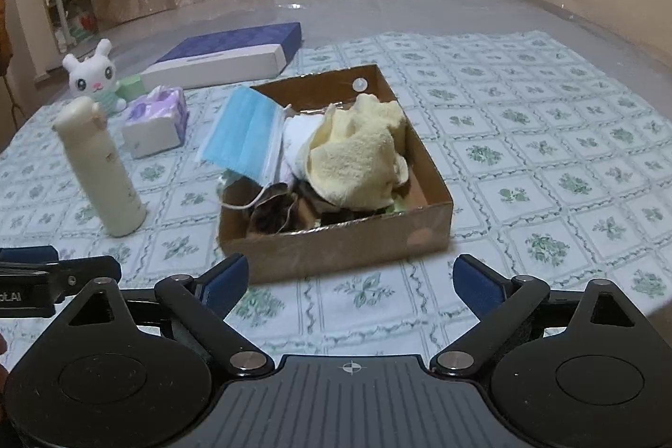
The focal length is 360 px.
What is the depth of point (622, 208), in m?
0.360
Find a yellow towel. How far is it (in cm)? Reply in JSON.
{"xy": [356, 163], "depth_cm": 32.3}
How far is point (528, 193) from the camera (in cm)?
39.7
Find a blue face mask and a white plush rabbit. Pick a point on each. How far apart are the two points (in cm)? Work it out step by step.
Blue face mask: at (243, 144), depth: about 38.5 cm
White plush rabbit: at (90, 78), depth: about 60.8 cm
Difference across the image: about 48.8 cm
Depth difference = 60.8 - 38.5 = 22.3 cm
Distance = sqrt(difference across the image^2 + depth difference^2) = sqrt(48.8^2 + 22.3^2) = 53.7 cm
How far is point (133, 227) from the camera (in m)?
0.402
